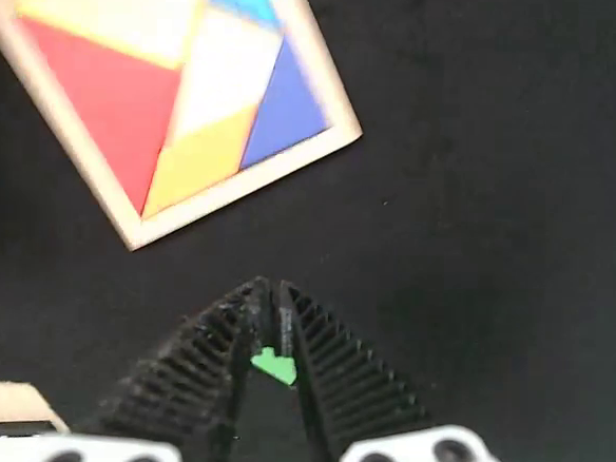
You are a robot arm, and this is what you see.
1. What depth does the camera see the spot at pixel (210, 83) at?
213 mm
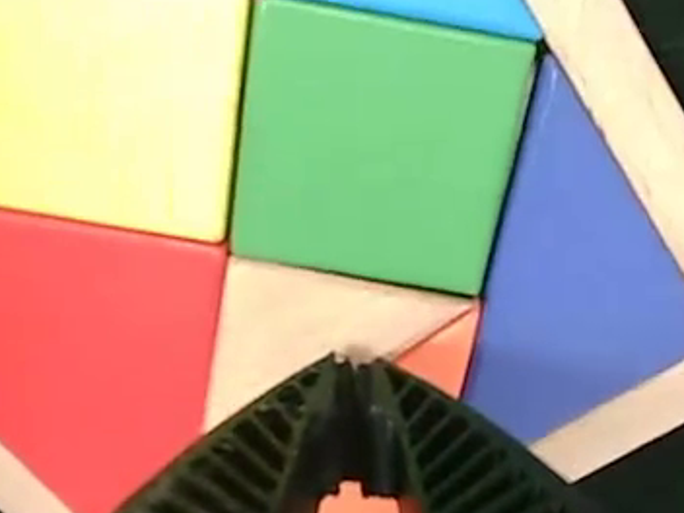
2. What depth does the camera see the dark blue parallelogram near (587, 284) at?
122 mm
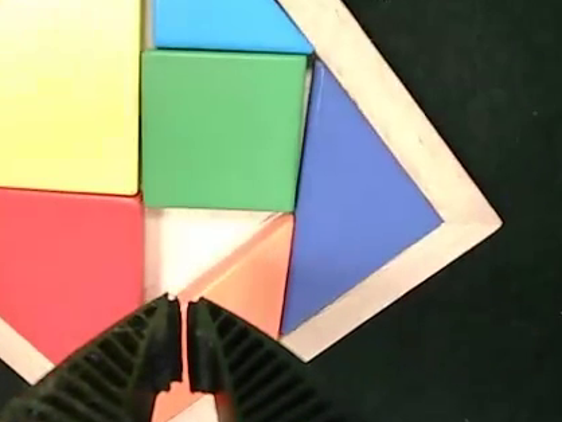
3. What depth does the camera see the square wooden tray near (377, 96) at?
139 mm
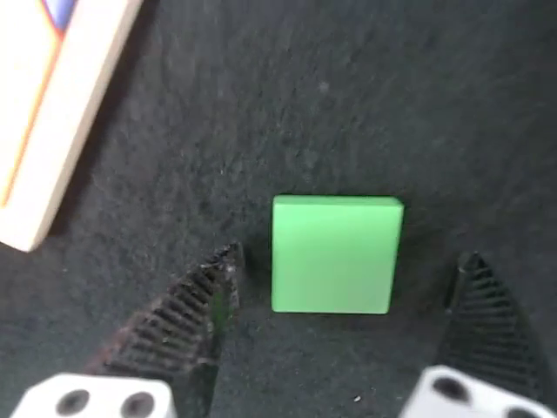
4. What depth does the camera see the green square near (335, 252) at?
111 mm
